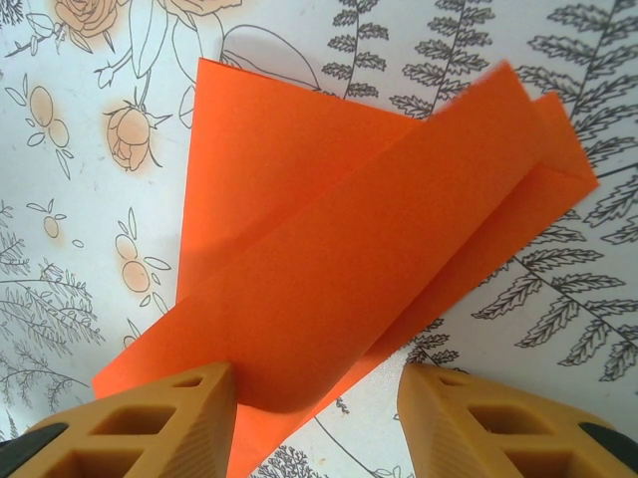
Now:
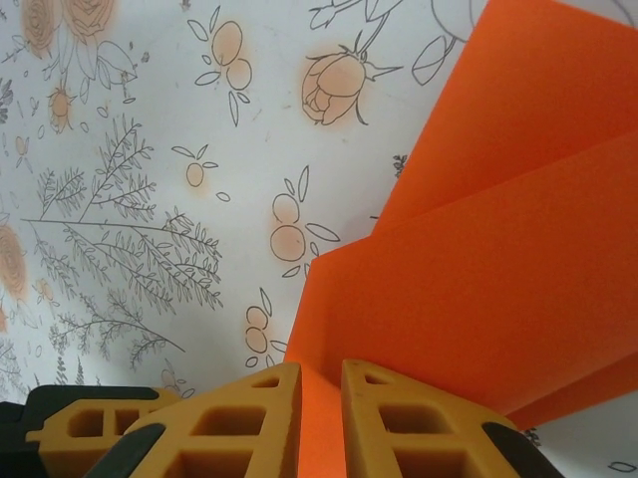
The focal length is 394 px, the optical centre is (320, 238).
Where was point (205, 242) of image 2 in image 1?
[76, 286]
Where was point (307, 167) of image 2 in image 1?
[131, 209]
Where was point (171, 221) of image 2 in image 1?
[45, 271]
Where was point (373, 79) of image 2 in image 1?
[155, 127]
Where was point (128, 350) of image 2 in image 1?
[44, 394]
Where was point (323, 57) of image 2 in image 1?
[115, 112]
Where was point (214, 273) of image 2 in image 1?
[90, 312]
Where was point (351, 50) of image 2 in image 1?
[133, 104]
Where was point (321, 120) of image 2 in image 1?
[129, 167]
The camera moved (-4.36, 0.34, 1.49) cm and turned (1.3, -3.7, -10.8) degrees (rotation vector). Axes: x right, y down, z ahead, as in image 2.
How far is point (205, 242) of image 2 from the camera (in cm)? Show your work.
In image 1: (76, 286)
Lens distortion: small
With the camera's turn undone = (76, 286) rotated by (-1.3, 3.7, 10.8) degrees = (104, 250)
Shift in x = 104 - 205 = -101 px
Pixels from centre = 104 - 320 = -216 px
Depth = (focal length * move right - pixels from centre * move ahead) / shift = (394 * (-4.36) - (-216) * 1.49) / (-101) = (-1717.84 - (-321.84)) / (-101) = -1396 / (-101) = 13.8 cm
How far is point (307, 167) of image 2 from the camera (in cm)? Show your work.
In image 1: (131, 209)
Lens distortion: small
With the camera's turn undone = (131, 209) rotated by (-1.3, 3.7, 10.8) degrees = (169, 187)
Shift in x = 169 - 307 = -138 px
Pixels from centre = 169 - 320 = -151 px
Depth = (focal length * move right - pixels from centre * move ahead) / shift = (394 * (-4.36) - (-151) * 1.49) / (-138) = (-1717.84 - (-224.99)) / (-138) = -1492.85 / (-138) = 10.8 cm
